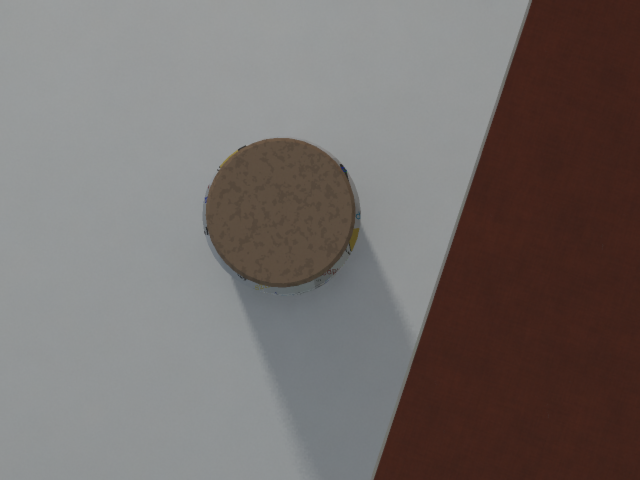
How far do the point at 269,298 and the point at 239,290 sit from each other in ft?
0.064

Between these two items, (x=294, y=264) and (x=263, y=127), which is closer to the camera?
(x=294, y=264)

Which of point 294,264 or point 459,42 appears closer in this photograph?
point 294,264

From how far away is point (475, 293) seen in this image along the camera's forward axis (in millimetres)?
1590

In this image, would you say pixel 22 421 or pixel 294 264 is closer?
pixel 294 264

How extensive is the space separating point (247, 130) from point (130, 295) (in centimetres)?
12.7

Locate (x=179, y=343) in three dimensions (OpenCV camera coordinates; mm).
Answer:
(-88, 64, 740)

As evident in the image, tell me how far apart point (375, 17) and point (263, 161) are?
16.9cm

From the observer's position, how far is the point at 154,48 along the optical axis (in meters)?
0.751

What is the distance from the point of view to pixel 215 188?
63.2 centimetres

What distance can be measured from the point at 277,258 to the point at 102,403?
181mm

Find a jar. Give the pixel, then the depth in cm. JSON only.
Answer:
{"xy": [281, 215], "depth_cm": 63.1}

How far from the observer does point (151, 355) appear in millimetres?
739

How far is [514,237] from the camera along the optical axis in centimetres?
159.4

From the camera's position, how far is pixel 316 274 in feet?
2.065

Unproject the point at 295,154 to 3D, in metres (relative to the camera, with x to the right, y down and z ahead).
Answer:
(-0.013, -0.046, 0.633)

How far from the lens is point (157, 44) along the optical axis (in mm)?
751

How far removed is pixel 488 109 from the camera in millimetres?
749
